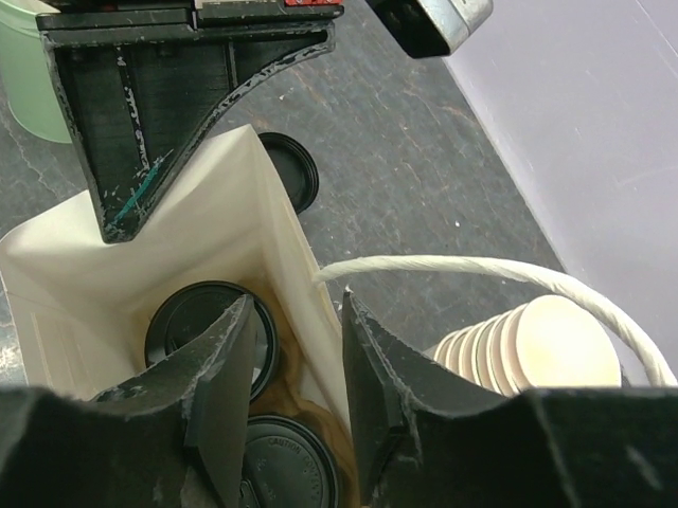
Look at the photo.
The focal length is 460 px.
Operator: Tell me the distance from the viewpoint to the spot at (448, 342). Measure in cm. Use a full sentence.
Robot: Relative to the camera, the spot at (448, 342) sits at a depth of 39.9 cm.
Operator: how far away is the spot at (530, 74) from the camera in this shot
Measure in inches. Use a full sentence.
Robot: The camera is separated from the spot at (530, 74) by 27.1 in.
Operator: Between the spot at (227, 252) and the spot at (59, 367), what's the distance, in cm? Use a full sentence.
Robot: As the crow flies, the spot at (227, 252) to the spot at (59, 367) is 11.2 cm.
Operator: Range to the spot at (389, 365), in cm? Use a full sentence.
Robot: In this image, the depth of the spot at (389, 365) is roughly 8.9 cm.
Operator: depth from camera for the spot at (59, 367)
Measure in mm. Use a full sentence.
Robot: The distance from the camera to the spot at (59, 367) is 192 mm.
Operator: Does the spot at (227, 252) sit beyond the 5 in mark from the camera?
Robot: yes
